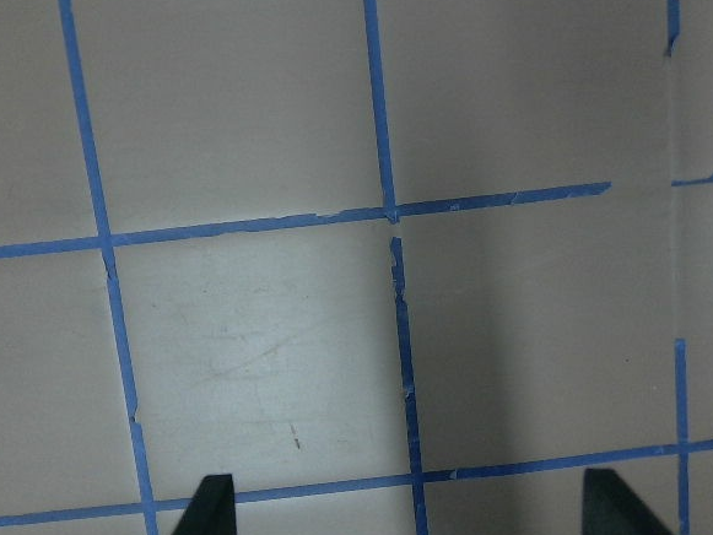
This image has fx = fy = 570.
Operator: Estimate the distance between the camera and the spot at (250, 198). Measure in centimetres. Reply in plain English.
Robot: Maybe 47.7cm.
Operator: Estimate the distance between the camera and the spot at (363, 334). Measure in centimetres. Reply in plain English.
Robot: Maybe 49.1cm.
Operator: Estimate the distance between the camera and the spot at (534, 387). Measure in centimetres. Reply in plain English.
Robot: Maybe 49.8cm.
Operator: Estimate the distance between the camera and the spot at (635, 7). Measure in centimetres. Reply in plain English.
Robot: Maybe 46.2cm.
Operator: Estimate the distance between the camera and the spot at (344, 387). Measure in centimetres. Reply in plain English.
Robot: Maybe 49.7cm.
